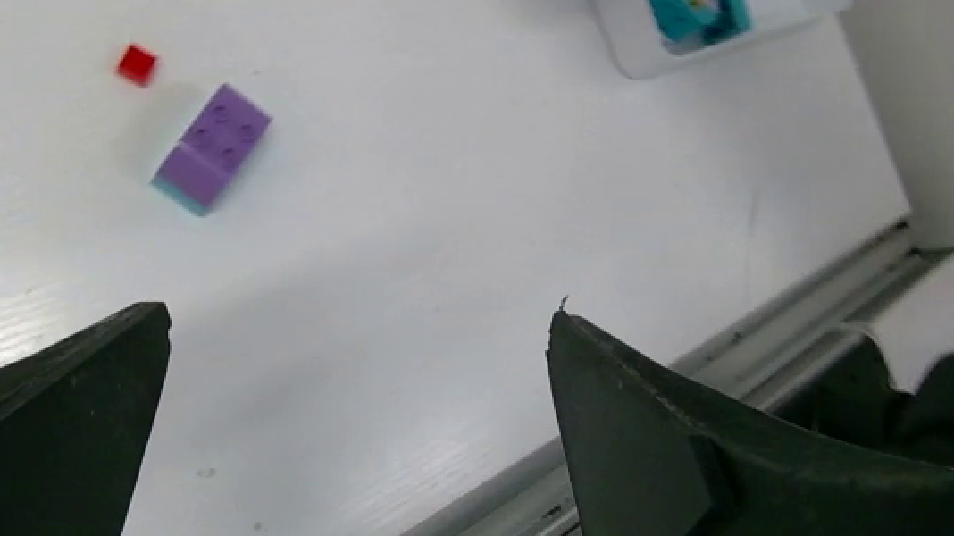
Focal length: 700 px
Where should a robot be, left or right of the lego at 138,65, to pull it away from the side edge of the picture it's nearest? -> Right.
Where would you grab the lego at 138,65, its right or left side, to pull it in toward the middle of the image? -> Right.
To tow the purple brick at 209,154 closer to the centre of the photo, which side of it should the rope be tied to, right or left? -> Right.
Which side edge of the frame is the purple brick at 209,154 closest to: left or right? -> Left.
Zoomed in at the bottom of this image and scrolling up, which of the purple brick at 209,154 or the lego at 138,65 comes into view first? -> The purple brick.
